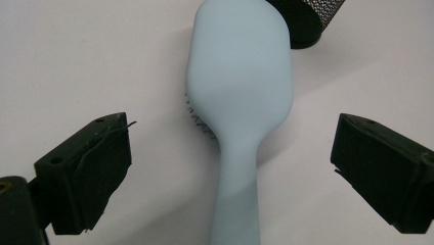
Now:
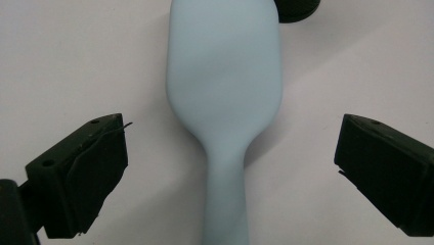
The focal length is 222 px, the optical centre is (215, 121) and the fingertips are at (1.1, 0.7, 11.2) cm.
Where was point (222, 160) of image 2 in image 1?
[236, 151]
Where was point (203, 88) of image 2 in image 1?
[221, 82]
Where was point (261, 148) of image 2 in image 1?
[271, 153]
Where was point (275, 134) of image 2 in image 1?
[284, 142]
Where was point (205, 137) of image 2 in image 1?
[221, 128]
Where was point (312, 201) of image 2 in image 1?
[319, 210]
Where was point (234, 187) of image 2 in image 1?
[249, 179]
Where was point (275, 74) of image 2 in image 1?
[289, 78]
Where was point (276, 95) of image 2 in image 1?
[290, 97]
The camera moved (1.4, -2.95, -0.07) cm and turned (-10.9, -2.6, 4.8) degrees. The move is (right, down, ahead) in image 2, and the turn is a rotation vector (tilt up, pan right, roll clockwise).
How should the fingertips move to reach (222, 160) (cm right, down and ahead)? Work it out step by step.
In image 1: (236, 151)
Lens distortion: small
Without the rotation = (236, 151) rotated by (10.9, 2.6, -4.8) degrees = (247, 106)
Shift in y = 106 - 160 = -54 px
Pixels from centre = 106 - 121 = -15 px
Depth = (focal length * move down - pixels from centre * move ahead) / shift = (222 * (-2.95) - (-15) * (-0.07)) / (-54) = (-654.9 - 1.05) / (-54) = -655.95 / (-54) = 12.1 cm
Right of the camera = (x - centre x) * depth / focal length = (222 - 215) * 12.1 / 222 = 0.4 cm
Down from the camera = (y - centre y) * depth / focal length = (160 - 121) * 12.1 / 222 = 2.1 cm
Offset = (right, down, depth) - fingertips = (0.4, 2.1, 12.1) - (1.1, 0.7, 11.2) = (-0.7, 1.4, 0.9) cm
Between the fingers? maybe
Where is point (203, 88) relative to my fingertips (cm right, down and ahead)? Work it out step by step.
In image 1: (221, 82)
Lens distortion: small
Without the rotation = (221, 82) rotated by (10.9, 2.6, -4.8) degrees = (226, 35)
Shift in y = 35 - 88 = -53 px
Pixels from centre = 35 - 121 = -86 px
Depth = (focal length * move down - pixels from centre * move ahead) / shift = (222 * (-2.95) - (-86) * (-0.07)) / (-53) = (-654.9 - 6.02) / (-53) = -660.92 / (-53) = 12.5 cm
Right of the camera = (x - centre x) * depth / focal length = (203 - 215) * 12.5 / 222 = -0.7 cm
Down from the camera = (y - centre y) * depth / focal length = (88 - 121) * 12.5 / 222 = -1.9 cm
Offset = (right, down, depth) - fingertips = (-0.7, -1.9, 12.5) - (1.1, 0.7, 11.2) = (-1.8, -2.6, 1.3) cm
Between the fingers? no
